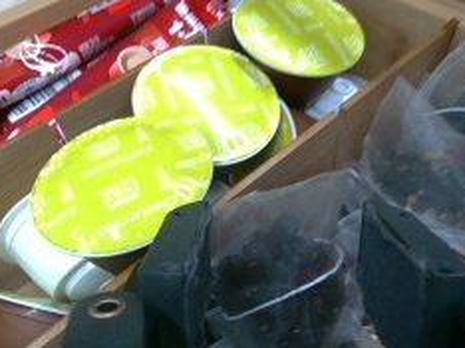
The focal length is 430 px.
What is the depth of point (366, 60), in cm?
20.5
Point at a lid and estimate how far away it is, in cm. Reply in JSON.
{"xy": [132, 170], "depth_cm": 12.1}
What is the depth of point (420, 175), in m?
0.130
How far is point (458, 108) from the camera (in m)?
0.144
